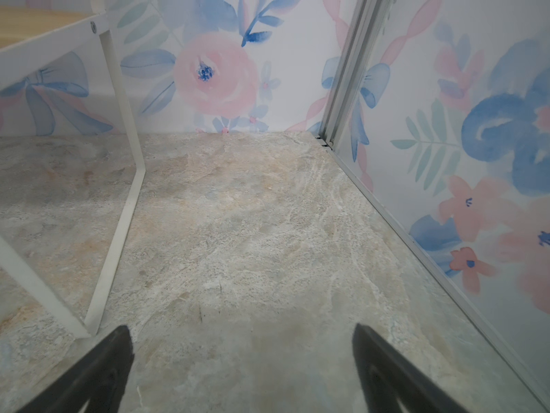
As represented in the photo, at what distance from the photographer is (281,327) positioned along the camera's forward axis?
0.633 feet

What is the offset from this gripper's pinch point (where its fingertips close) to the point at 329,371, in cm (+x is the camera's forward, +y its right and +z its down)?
(8.6, 5.3, 6.4)

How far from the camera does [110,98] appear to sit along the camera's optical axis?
344 mm

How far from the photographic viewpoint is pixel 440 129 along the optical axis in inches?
12.75

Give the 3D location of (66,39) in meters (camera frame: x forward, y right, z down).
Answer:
(0.129, -0.132, -0.099)

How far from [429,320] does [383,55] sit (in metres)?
0.359

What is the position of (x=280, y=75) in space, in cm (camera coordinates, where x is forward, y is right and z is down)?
(42.0, 0.6, -22.0)

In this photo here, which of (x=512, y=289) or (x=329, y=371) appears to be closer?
(x=329, y=371)

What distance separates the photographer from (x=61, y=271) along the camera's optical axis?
183mm

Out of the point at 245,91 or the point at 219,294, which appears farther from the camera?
the point at 245,91

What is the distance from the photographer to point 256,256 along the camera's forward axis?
0.779 feet

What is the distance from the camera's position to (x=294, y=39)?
0.393m

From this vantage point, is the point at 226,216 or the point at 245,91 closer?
the point at 226,216

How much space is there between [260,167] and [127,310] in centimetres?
24.2

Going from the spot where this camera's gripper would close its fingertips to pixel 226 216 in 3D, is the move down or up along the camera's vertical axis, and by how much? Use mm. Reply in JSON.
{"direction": "up", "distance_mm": 39}

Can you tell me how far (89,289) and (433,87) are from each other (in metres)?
0.439

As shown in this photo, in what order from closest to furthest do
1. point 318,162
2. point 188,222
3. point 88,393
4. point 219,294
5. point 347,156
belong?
1. point 88,393
2. point 219,294
3. point 188,222
4. point 318,162
5. point 347,156

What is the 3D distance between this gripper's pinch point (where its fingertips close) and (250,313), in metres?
0.108

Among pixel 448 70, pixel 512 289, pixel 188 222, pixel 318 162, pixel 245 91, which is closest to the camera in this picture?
pixel 188 222

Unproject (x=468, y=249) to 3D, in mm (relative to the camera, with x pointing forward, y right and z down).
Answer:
(305, 222, 47)

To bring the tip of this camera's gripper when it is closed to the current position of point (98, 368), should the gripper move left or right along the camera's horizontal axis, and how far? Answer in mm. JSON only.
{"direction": "left", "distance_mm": 41}

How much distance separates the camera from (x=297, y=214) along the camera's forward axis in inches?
11.57

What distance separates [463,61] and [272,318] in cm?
33.5

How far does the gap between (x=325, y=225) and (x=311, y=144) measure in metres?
0.189

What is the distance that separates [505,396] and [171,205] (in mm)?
327

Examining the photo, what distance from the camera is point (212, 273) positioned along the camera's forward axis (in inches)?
8.41

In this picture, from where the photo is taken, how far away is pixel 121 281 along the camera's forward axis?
7.42 inches
